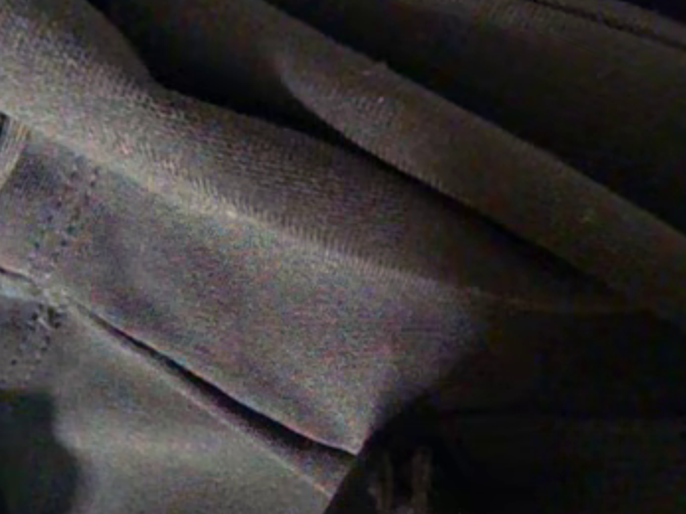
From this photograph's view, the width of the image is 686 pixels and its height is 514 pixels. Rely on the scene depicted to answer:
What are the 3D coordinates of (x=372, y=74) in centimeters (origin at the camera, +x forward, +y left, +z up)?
(8.1, -0.4, 2.3)

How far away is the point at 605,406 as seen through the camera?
86mm

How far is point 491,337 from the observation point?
3.34 inches

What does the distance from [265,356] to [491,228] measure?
0.039 metres

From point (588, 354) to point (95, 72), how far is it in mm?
74

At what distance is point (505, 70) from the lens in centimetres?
8.1

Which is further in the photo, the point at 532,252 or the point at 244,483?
the point at 244,483

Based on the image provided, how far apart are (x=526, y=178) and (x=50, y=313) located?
79 mm

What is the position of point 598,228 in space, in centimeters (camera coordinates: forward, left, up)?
(7.6, -3.1, 0.4)

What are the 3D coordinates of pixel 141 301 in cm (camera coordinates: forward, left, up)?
(10.3, 3.1, -0.7)

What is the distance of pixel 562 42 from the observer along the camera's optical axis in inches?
3.06

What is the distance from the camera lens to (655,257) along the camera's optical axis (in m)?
0.074

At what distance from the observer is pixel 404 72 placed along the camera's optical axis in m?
0.086

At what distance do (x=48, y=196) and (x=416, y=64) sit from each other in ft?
0.195

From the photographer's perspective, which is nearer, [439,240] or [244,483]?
[439,240]

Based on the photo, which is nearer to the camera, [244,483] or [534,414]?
[534,414]

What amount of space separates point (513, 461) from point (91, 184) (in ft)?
0.242

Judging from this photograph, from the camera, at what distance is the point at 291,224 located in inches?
3.35

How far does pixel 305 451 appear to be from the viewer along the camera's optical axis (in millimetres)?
101

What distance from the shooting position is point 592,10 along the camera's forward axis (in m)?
0.075
